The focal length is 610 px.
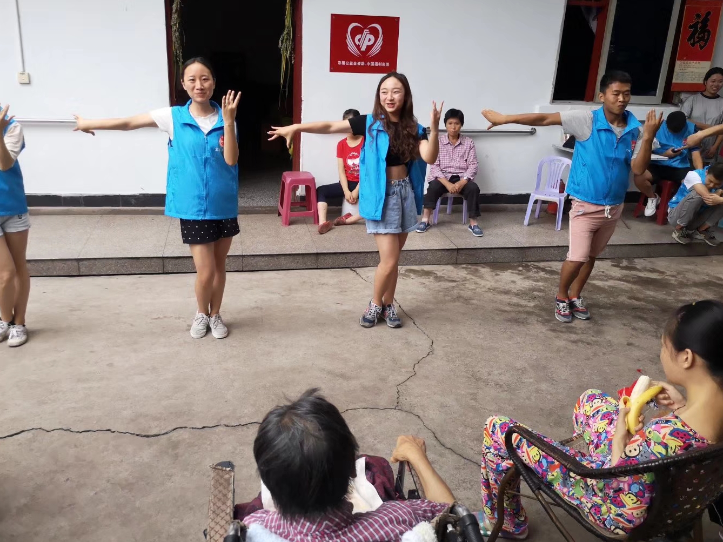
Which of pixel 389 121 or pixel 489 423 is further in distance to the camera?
pixel 389 121

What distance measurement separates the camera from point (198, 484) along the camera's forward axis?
241 centimetres

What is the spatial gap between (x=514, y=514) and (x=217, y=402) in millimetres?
1501

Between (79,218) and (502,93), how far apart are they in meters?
4.19

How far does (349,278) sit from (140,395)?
2087 millimetres

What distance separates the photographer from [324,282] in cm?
466

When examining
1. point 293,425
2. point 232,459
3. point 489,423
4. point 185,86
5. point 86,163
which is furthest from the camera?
point 86,163

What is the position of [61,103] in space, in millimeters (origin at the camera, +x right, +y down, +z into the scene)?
(-2608, -1455, 5263)

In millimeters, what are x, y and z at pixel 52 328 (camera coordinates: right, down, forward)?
(-1862, 345, 3658)

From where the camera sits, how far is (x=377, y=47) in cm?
570

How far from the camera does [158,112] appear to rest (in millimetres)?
3209

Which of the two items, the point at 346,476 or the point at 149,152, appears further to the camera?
the point at 149,152

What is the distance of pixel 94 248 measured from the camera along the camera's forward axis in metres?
4.68

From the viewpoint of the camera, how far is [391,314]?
12.9 ft

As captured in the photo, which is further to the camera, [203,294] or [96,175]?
[96,175]

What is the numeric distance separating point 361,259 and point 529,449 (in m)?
3.21

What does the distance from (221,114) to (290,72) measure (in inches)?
236

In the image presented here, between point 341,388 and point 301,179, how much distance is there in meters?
2.78

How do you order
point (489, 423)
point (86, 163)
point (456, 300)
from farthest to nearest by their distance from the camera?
point (86, 163)
point (456, 300)
point (489, 423)

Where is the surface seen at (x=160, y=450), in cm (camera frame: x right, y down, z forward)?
(-86, 77, 260)

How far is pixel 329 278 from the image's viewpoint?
15.6 feet

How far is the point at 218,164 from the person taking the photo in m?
3.26

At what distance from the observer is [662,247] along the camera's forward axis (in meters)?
5.65
